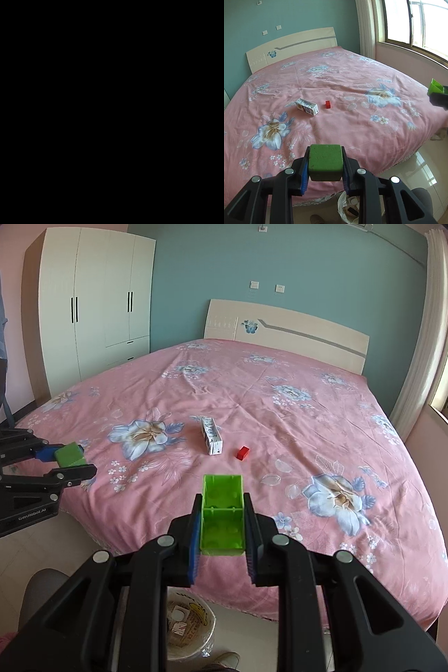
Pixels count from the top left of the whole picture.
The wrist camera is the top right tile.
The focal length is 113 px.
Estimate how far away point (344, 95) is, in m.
0.621
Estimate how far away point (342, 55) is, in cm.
134.9
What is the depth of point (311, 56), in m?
1.554
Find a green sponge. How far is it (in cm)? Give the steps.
Position in the image: (325, 162)
Endpoints: (308, 162), (343, 163)
Span in the image = √((343 − 308)² + (163 − 162)²) = 35 px
Physical span ≈ 2.9 cm
Distance from the camera = focal length × physical span ÷ span in the image = 113 × 2.9 ÷ 35 = 9.4 cm
